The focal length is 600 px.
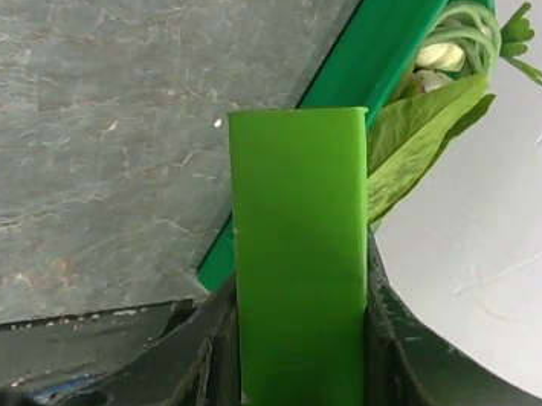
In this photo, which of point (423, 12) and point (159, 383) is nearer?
point (159, 383)

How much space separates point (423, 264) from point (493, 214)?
119 mm

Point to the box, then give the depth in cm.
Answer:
(300, 280), 11.6 cm

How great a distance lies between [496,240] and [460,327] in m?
0.130

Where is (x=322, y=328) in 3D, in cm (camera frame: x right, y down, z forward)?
(1.0, 2.5, 11.7)

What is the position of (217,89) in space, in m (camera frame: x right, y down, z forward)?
(-0.033, -0.070, 0.373)

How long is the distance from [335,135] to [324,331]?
38mm

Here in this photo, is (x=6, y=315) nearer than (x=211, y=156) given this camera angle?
Yes

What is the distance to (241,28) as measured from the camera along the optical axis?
1.172ft

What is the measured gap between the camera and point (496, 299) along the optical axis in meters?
0.794

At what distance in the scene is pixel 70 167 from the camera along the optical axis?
0.304m

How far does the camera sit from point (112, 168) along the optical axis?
333 millimetres

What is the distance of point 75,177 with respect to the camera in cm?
31.2

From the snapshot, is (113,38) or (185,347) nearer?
(185,347)

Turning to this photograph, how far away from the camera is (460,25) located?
1.681 feet

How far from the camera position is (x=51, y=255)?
333 millimetres

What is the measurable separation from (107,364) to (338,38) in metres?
0.311

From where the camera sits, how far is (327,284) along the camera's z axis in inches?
4.57
